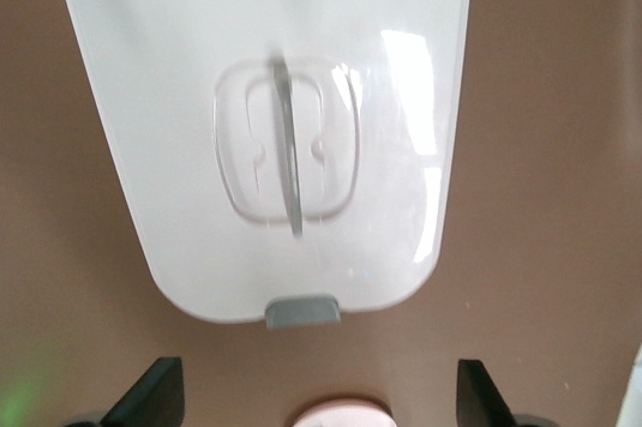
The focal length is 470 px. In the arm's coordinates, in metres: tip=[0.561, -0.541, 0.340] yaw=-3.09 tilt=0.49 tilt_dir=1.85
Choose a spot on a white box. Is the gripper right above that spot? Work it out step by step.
White box: pixel (142, 96)
Going straight down, the gripper lands at: (299, 154)
Offset right in the picture ≈ -0.095 m
Offset up in the picture ≈ 0.048 m
Picture right, in the arm's axes = (cos(yaw), sin(yaw)) = (cos(-3.09), sin(-3.09)) = (-0.999, -0.052)
Picture up, in the arm's axes = (-sin(yaw), cos(yaw)) = (0.052, -0.999)
Move = offset right × picture right + offset up × picture up = -0.095 × (-0.999, -0.052) + 0.048 × (0.052, -0.999) = (0.097, -0.043) m
New position = tip + move = (0.561, -0.541) + (0.097, -0.043) = (0.658, -0.584) m
Length of the move = √(0.097² + (-0.043)²) = 0.106 m
Lined up (within 0.02 m)? 0.106 ≥ 0.02, so no
